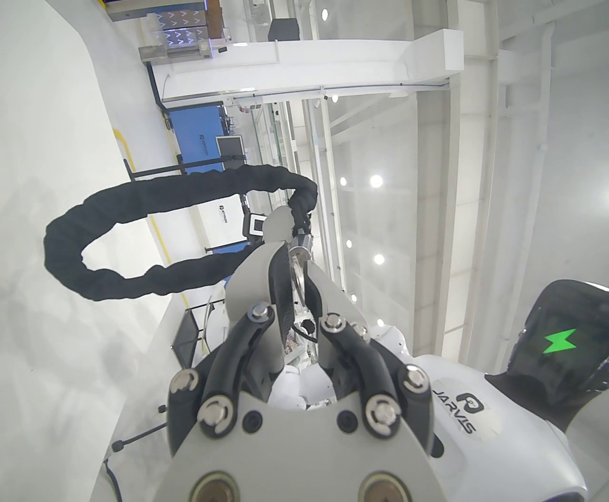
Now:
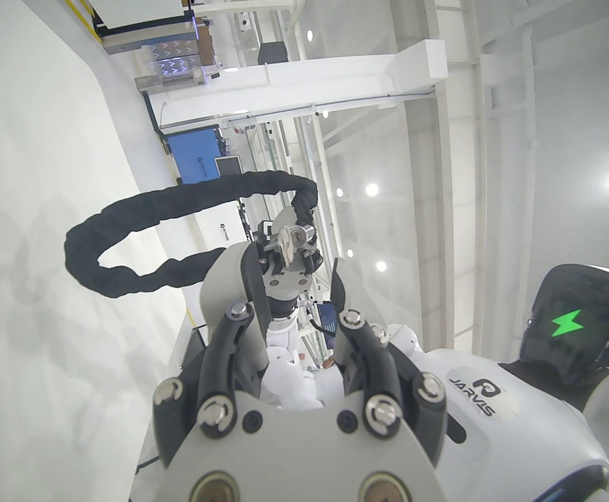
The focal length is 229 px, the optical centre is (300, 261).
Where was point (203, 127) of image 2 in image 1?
[207, 103]
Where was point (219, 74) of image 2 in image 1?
[226, 49]
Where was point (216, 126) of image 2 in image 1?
[220, 103]
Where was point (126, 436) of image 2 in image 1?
[97, 430]
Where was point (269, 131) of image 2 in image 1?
[275, 112]
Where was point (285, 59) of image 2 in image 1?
[297, 37]
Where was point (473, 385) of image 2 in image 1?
[456, 399]
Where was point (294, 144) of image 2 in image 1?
[301, 127]
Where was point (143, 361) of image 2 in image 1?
[121, 351]
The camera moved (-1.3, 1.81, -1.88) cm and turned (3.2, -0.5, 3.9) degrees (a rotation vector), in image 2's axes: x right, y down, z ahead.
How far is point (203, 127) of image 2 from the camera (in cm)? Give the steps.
Match in image 1: (207, 103)
Lens distortion: too large to triangulate
Depth by eye ≈ 394.3 cm
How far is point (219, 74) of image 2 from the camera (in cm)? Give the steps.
Match in image 1: (226, 49)
Lens distortion: too large to triangulate
Depth by eye ≈ 360.3 cm
